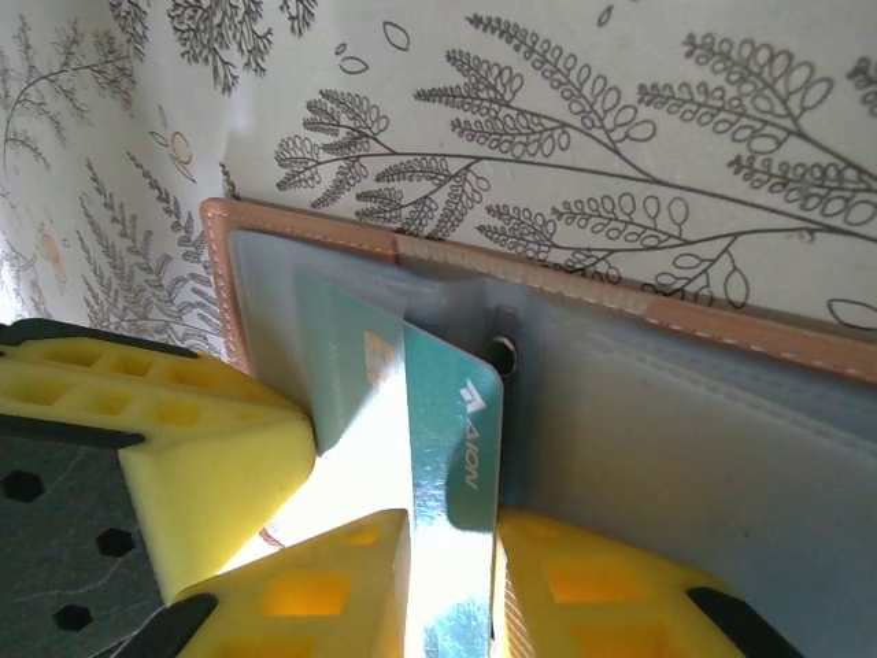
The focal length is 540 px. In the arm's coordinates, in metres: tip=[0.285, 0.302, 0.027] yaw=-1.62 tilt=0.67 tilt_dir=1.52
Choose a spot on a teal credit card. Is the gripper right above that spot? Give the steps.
Teal credit card: at (439, 398)
Where the gripper would land: (449, 532)
Offset right in the image ≈ -0.001 m
Offset up in the image ≈ 0.028 m
Image right, in the arm's axes = (cos(yaw), sin(yaw)) = (cos(-1.62), sin(-1.62)) = (-0.049, -0.999)
Image up, in the arm's axes = (-sin(yaw), cos(yaw)) = (0.999, -0.049)
Move = offset right × image right + offset up × image up = -0.001 × (-0.049, -0.999) + 0.028 × (0.999, -0.049) = (0.028, 0.000) m
Goal = tip + move = (0.285, 0.302) + (0.028, 0.000) = (0.313, 0.302) m
Length of the move = √(0.028² + 0.000²) = 0.028 m
Lined up (within 0.02 m)? 0.028 ≥ 0.02, so no
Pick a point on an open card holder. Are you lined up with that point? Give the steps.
Open card holder: at (658, 411)
Where the gripper would land: (449, 532)
Offset right in the image ≈ 0.028 m
Offset up in the image ≈ 0.032 m
Image right, in the arm's axes = (cos(yaw), sin(yaw)) = (cos(-1.62), sin(-1.62)) = (-0.049, -0.999)
Image up, in the arm's axes = (-sin(yaw), cos(yaw)) = (0.999, -0.049)
Move = offset right × image right + offset up × image up = 0.028 × (-0.049, -0.999) + 0.032 × (0.999, -0.049) = (0.031, -0.030) m
Goal = tip + move = (0.285, 0.302) + (0.031, -0.030) = (0.316, 0.272) m
Length of the move = √(0.031² + (-0.030)²) = 0.043 m
Lined up (within 0.02 m)? 0.043 ≥ 0.02, so no
